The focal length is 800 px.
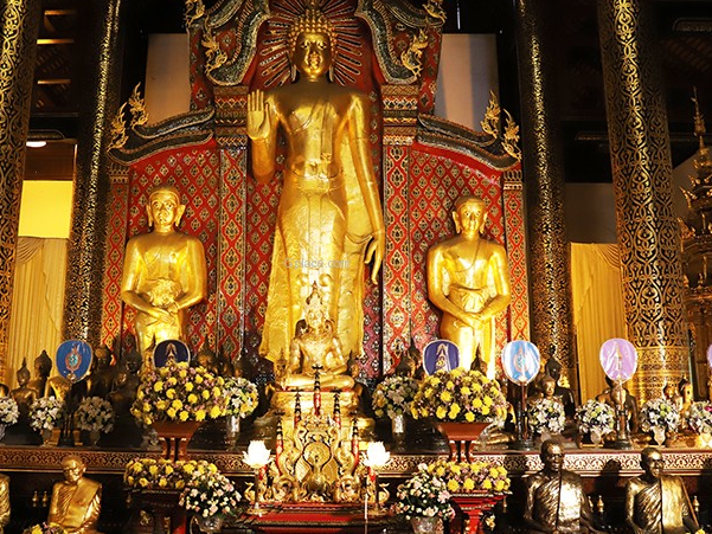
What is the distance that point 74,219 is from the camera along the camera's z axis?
9.55 m

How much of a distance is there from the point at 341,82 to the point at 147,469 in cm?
551

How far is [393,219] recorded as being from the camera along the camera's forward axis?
8904mm

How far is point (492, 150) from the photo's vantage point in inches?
359

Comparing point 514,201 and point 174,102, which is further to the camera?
point 174,102

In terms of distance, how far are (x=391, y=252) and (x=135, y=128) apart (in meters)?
3.26

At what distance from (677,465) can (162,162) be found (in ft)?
20.1

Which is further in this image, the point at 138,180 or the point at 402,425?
the point at 138,180

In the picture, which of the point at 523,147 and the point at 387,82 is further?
the point at 523,147

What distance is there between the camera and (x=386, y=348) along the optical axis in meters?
8.55

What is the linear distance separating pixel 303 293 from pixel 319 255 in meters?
0.42

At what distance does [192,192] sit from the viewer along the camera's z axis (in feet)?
29.9

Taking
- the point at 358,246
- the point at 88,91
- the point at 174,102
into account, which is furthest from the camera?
the point at 174,102

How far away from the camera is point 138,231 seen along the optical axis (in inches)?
351

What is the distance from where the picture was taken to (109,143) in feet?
31.0

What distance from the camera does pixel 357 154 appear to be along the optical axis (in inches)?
338

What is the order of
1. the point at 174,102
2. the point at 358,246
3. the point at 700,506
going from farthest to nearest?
the point at 174,102 > the point at 358,246 > the point at 700,506

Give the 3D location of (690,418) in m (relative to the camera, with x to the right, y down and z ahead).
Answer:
(2.72, 1.24, 6.69)

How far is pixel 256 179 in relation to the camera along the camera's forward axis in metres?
9.05

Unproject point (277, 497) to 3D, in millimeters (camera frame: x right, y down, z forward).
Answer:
(-520, 1536, 5332)

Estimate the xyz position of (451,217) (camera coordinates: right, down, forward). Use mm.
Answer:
(1068, -556, 9044)

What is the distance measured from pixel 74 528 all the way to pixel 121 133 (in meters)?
5.08

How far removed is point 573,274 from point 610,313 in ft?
2.55
